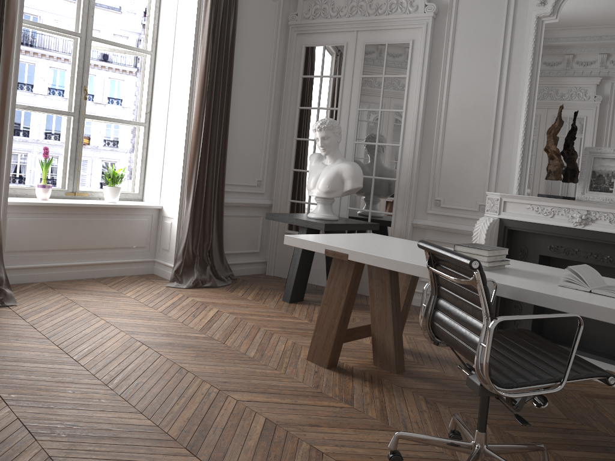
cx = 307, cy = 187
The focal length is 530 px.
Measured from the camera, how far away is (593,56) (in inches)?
166

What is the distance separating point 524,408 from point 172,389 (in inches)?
73.8

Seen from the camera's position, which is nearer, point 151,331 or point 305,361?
point 305,361

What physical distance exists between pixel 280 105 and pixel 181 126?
122 cm

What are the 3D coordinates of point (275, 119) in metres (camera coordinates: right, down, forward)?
(-0.35, -0.75, 5.82)

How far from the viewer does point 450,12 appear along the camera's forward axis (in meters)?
4.97

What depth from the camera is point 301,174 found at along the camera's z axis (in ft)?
18.5

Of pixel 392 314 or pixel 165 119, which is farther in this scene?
pixel 165 119

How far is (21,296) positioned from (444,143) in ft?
12.4

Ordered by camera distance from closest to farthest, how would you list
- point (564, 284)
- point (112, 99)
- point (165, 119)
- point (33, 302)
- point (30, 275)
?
point (564, 284) → point (33, 302) → point (30, 275) → point (165, 119) → point (112, 99)

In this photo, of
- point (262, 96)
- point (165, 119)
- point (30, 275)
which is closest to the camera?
point (30, 275)

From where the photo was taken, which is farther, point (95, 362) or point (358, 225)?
point (358, 225)

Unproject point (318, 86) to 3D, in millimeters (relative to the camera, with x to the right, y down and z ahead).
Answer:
(110, -1057, 5571)

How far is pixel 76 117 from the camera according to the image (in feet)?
16.3

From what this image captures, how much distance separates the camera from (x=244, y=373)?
9.79 feet

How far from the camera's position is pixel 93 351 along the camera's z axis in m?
3.09

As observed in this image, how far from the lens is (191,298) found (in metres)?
4.49

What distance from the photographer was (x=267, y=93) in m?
5.71

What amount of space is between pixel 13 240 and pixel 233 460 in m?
3.20

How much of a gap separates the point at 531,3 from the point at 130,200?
422 cm

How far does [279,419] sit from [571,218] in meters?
2.66

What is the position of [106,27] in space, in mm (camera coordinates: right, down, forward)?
(-2981, -2361, 7855)

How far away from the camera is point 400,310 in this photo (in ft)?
10.8
